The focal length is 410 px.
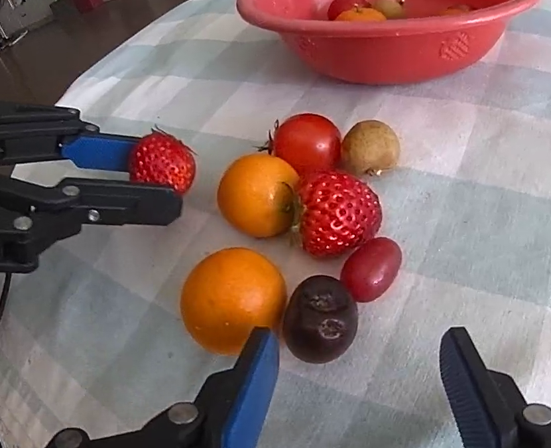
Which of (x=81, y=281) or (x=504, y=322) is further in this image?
(x=81, y=281)

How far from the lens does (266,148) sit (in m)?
0.204

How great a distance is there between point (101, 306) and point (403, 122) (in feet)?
0.601

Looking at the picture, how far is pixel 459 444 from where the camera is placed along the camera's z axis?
0.347 feet

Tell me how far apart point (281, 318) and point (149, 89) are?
25.2 cm

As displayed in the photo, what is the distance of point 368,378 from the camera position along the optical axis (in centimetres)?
13.2

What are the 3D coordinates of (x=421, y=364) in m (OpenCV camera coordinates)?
(0.049, 0.049, 0.128)

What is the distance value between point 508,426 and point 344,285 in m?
0.085

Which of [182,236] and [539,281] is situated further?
[182,236]

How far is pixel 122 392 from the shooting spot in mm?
156

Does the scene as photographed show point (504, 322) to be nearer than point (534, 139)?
Yes

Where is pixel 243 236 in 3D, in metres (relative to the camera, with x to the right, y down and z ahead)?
(-0.015, 0.006, 0.190)

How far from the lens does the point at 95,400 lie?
0.512 ft

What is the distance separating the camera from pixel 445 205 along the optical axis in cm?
16.5

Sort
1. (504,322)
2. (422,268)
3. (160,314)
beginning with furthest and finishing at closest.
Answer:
(160,314), (422,268), (504,322)

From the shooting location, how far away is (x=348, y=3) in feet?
0.854

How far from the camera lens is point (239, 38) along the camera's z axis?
325 mm

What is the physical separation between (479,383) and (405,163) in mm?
128

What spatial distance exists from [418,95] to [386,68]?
0.091 ft

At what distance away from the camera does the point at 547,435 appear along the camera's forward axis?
2.20 inches

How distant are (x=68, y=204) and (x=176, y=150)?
0.058 metres

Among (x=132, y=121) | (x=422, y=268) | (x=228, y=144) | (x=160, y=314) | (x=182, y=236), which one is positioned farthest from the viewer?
(x=132, y=121)

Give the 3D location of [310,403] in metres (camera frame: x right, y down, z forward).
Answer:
(0.010, 0.063, 0.133)
